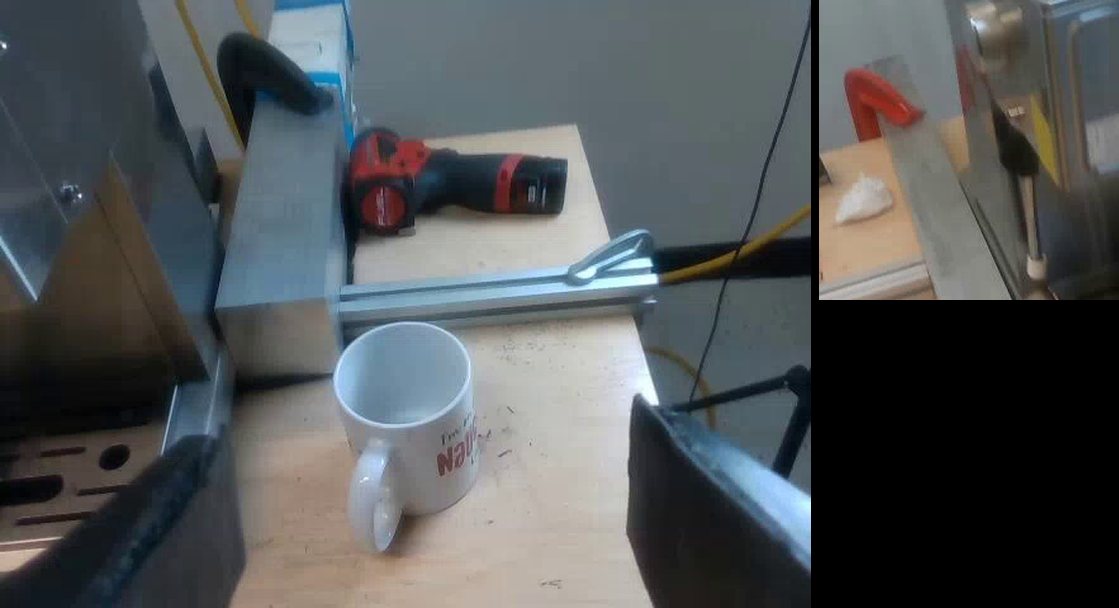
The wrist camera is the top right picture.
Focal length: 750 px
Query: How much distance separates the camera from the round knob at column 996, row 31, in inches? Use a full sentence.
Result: The estimated depth of the round knob at column 996, row 31 from the camera is 15 in.
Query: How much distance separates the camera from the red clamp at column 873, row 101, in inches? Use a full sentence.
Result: The estimated depth of the red clamp at column 873, row 101 from the camera is 31 in.
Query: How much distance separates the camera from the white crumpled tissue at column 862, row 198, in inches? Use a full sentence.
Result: The estimated depth of the white crumpled tissue at column 862, row 198 from the camera is 29 in.
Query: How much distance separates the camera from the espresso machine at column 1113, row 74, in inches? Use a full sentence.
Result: The estimated depth of the espresso machine at column 1113, row 74 from the camera is 13 in.
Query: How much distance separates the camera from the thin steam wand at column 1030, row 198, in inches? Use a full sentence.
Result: The estimated depth of the thin steam wand at column 1030, row 198 from the camera is 19 in.
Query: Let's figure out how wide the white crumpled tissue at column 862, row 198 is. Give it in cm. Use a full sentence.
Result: Measured across, the white crumpled tissue at column 862, row 198 comes to 5 cm.
